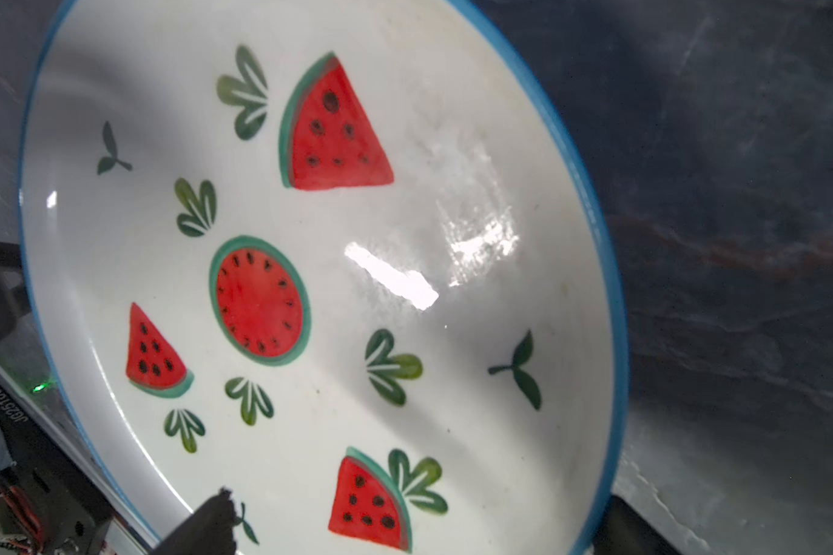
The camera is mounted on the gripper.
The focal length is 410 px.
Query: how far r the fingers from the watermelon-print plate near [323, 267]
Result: 6.9 centimeters
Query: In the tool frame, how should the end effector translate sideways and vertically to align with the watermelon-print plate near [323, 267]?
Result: left 2.6 centimeters, then up 3.6 centimeters
